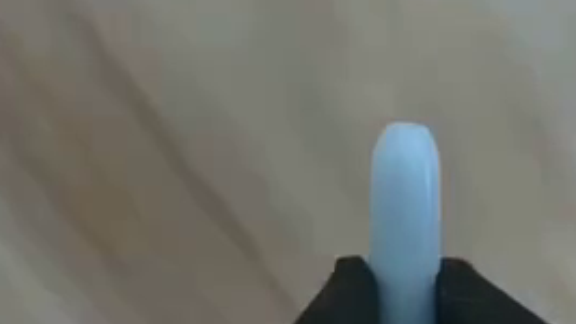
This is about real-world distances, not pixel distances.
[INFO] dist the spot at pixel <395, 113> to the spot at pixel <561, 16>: 3.1 cm
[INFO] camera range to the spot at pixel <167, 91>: 11.2 cm
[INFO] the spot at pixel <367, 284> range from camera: 9.6 cm
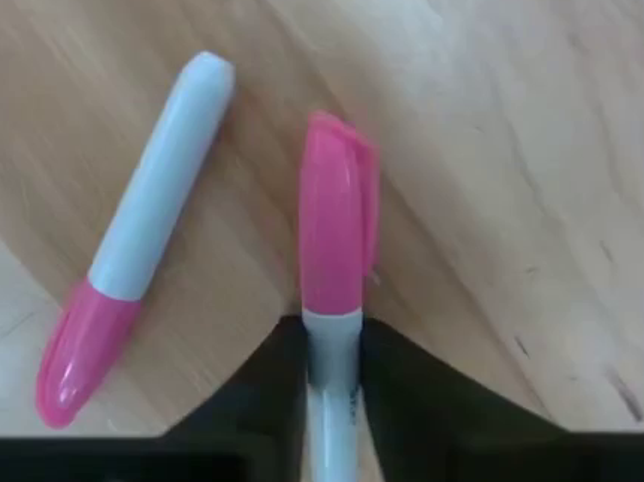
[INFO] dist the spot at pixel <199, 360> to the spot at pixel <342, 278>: 3.6 cm
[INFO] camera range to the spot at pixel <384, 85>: 8.3 cm
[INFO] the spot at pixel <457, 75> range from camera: 8.4 cm
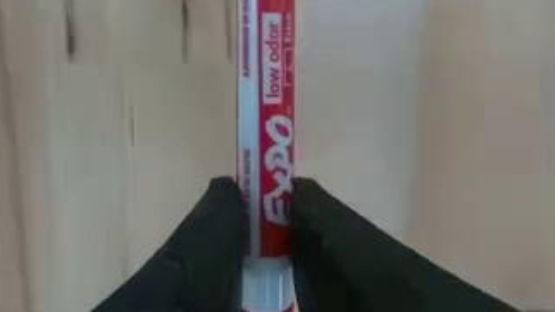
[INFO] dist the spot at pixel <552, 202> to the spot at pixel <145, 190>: 10.0 cm
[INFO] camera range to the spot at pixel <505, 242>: 15.1 cm
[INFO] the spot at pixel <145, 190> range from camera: 13.6 cm
